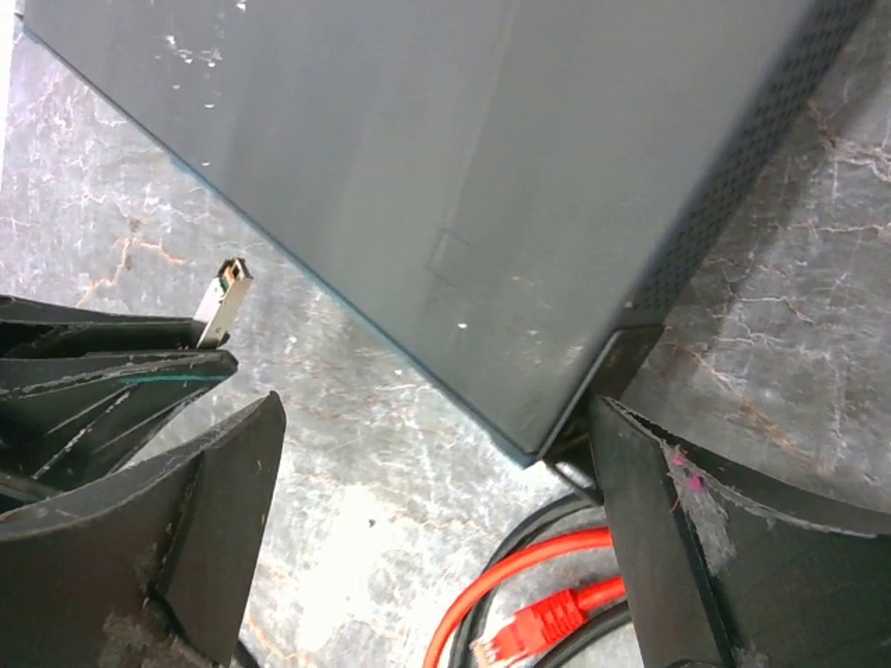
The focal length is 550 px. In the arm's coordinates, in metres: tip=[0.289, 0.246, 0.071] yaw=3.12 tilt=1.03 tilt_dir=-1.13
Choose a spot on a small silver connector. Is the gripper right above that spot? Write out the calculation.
Small silver connector: pixel (215, 316)
Spot straight below the gripper: (461, 406)
Gap right in the picture ≈ -0.114 m
Gap up in the picture ≈ 0.029 m
Picture right, in the arm's axes = (cos(yaw), sin(yaw)) = (cos(3.12), sin(3.12)) = (-1.000, 0.022)
Picture up, in the arm's axes = (-sin(yaw), cos(yaw)) = (-0.022, -1.000)
Move = gap right · picture right + gap up · picture up = -0.114 · (-1.000, 0.022) + 0.029 · (-0.022, -1.000) = (0.113, -0.032) m
New position = tip + move = (0.289, 0.246) + (0.113, -0.032) = (0.402, 0.214) m
Distance to move = √(0.113² + (-0.032)²) = 0.117 m
Lined up (within 0.02 m)? 0.117 ≥ 0.02, so no
